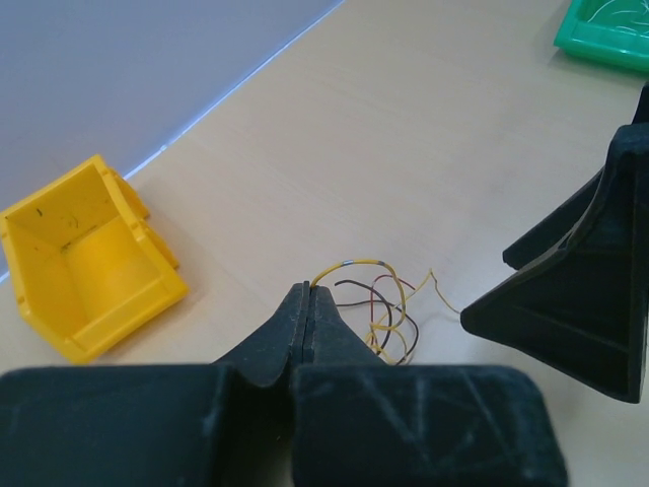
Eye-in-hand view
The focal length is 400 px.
Depth of the spot at pixel [517, 439] from the viewer (millimeters)? Format: JSON Answer: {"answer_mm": 30}
Need to know the nearer one: the spot at pixel [554, 322] or the spot at pixel [102, 165]. Format: JSON Answer: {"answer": "spot at pixel [554, 322]"}
Which is farther out, the spot at pixel [29, 158] or the spot at pixel [557, 303]? Format: JSON Answer: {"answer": "spot at pixel [29, 158]"}
Compare the depth of the spot at pixel [564, 96] and the spot at pixel [598, 244]; which is closer to the camera? Format: JSON Answer: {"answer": "spot at pixel [598, 244]"}
How far would I have to move to get from the spot at pixel [29, 158] to the spot at pixel [557, 303] in a straight line (millimeters)? Format: JSON Answer: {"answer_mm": 503}
